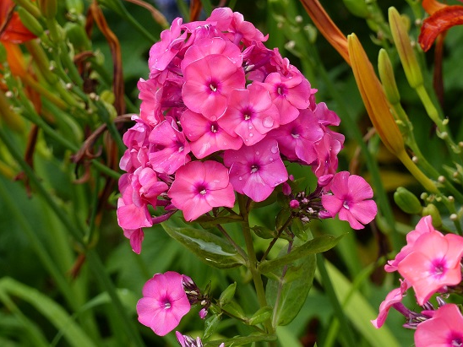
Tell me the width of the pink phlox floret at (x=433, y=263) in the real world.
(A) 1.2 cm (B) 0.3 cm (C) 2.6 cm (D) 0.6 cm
C
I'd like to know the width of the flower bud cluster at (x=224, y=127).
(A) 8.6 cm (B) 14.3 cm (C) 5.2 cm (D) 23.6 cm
A
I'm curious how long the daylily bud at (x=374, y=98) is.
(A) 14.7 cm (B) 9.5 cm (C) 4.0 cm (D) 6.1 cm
D
